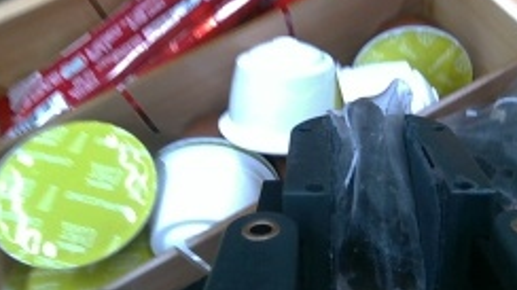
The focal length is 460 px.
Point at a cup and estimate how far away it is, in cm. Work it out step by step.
Location: (282, 94)
Endpoints: (267, 152), (299, 40)
Size in the image = √((299 - 267)² + (152 - 40)²) = 116 px
Physical size ≈ 4.4 cm
Depth = focal length × physical size / size in the image = 460 × 4.4 / 116 = 17.4 cm
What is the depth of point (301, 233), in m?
0.077
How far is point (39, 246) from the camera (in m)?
0.145
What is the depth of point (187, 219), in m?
0.156
